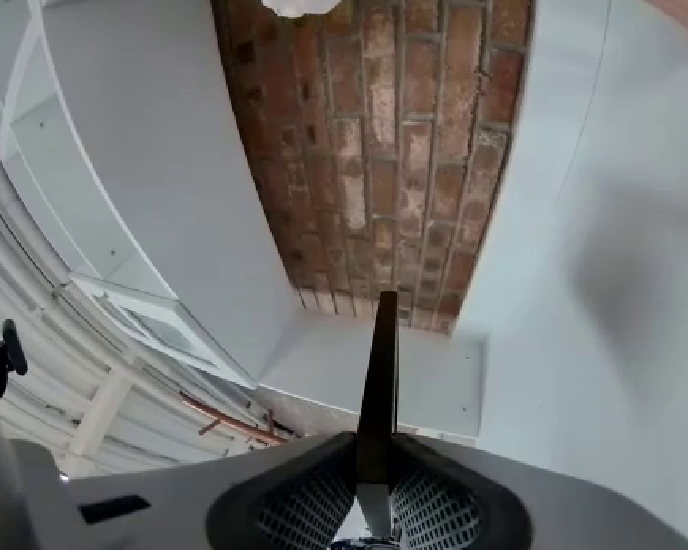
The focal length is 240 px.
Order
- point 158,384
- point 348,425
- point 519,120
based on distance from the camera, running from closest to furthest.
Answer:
point 519,120
point 158,384
point 348,425

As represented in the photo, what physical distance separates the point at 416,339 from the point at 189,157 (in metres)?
0.580

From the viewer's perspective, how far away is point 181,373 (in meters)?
1.602

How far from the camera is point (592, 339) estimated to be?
151 mm

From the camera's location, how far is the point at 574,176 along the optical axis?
0.719 ft

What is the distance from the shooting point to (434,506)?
0.180ft

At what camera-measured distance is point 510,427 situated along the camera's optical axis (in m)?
0.259

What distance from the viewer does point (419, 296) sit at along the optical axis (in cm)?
60.1

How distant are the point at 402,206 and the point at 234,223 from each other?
31.6 cm

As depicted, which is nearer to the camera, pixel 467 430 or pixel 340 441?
pixel 340 441

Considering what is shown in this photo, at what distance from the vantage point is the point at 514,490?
4.0cm

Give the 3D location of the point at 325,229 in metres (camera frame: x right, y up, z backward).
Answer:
(-0.045, 0.106, -0.569)

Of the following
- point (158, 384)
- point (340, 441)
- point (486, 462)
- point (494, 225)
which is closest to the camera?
point (486, 462)

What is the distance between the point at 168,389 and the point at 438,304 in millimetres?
1975

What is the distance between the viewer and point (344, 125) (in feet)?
1.321

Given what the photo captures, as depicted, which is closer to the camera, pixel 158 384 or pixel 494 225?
pixel 494 225

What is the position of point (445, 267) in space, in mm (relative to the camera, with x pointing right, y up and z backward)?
(229, 21, -518)

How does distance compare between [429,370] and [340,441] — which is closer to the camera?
[340,441]

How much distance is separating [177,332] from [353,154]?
48.9cm

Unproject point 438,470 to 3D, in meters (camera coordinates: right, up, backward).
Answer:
(0.030, -0.063, -0.057)

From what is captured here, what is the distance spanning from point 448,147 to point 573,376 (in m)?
0.376

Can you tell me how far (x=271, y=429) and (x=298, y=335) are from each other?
39.9 centimetres

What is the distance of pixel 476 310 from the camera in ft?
1.493
